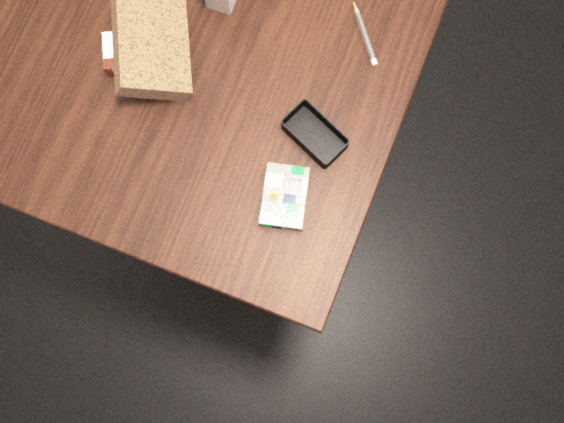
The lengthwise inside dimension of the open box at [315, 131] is 8 cm.
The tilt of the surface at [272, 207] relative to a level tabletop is 0 degrees.
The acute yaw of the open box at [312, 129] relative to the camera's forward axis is 45 degrees.
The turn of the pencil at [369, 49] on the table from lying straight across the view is 74 degrees.
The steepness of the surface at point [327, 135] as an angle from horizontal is 1 degree.
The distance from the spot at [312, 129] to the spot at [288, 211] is 12 cm.
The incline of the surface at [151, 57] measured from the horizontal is 26 degrees.
